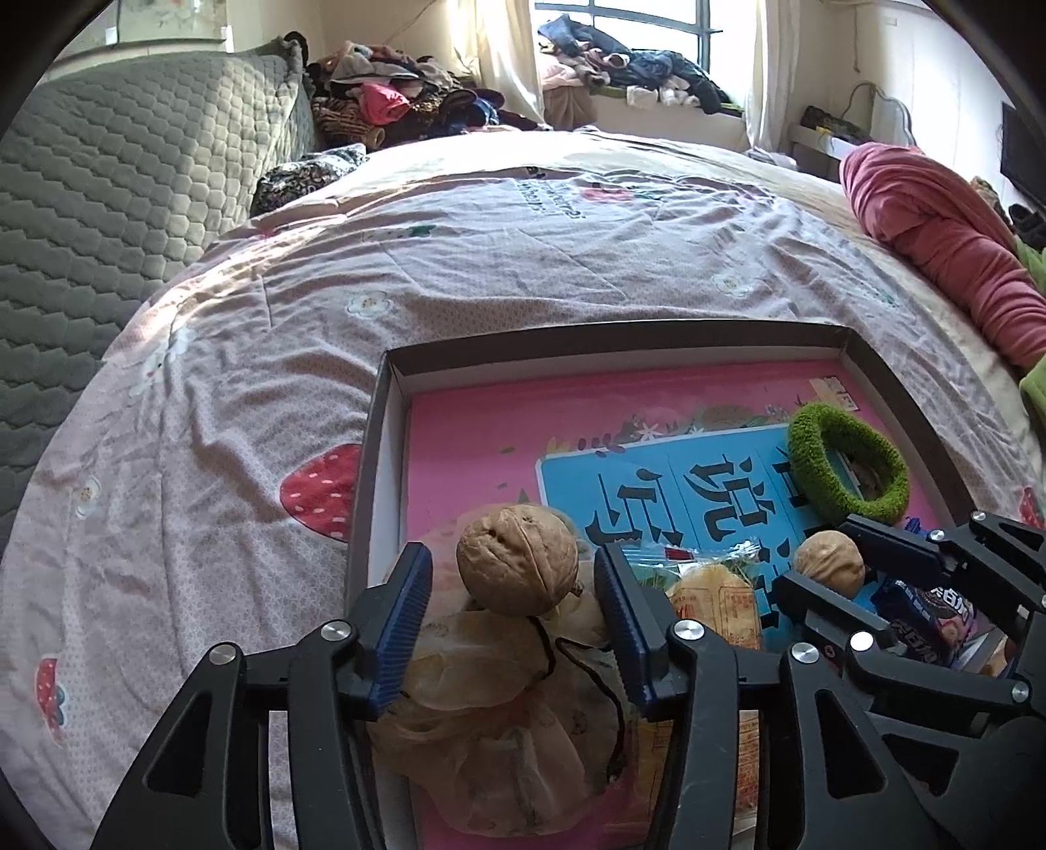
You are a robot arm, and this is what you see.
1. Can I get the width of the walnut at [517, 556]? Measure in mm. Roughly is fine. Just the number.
32
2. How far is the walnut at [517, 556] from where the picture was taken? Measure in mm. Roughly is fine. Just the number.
101
